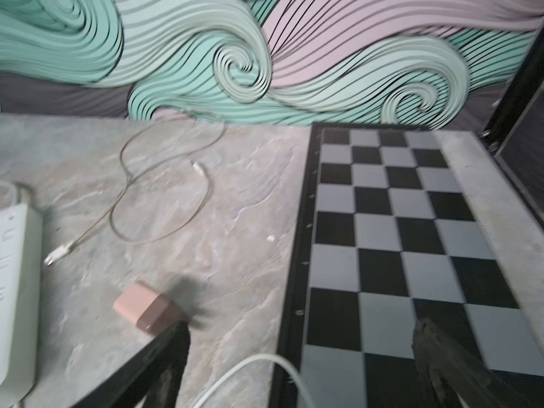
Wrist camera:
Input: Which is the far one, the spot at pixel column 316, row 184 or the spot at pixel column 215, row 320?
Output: It would be the spot at pixel column 316, row 184.
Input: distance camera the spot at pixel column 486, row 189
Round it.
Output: Estimated at 28 cm.
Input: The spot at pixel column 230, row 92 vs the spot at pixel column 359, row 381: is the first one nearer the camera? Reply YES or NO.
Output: NO
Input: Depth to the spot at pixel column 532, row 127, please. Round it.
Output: The camera is 30 cm from the spot at pixel column 532, row 127.
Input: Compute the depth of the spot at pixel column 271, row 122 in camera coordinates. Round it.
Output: Close to 43 cm.
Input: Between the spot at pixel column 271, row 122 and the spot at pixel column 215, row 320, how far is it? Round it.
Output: Best guess: 33 cm.
